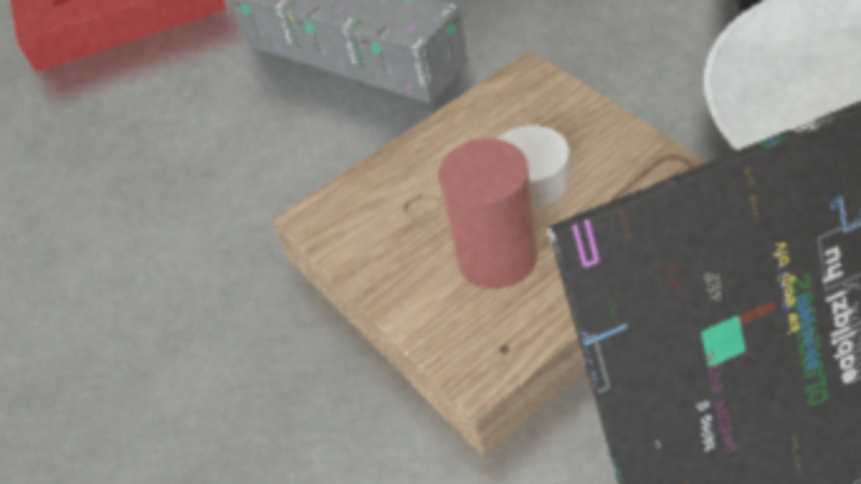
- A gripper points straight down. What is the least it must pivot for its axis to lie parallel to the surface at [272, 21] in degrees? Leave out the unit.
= 1
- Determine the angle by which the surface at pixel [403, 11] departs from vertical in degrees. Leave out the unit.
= 90
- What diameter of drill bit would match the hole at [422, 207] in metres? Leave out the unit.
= 0.020
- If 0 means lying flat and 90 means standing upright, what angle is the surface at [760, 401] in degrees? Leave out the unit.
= 64
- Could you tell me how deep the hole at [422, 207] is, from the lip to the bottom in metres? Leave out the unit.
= 0.004
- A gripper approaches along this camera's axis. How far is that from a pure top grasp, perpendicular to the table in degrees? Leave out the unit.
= 41
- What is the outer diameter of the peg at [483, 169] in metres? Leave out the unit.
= 0.039
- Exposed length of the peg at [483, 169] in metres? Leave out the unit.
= 0.060
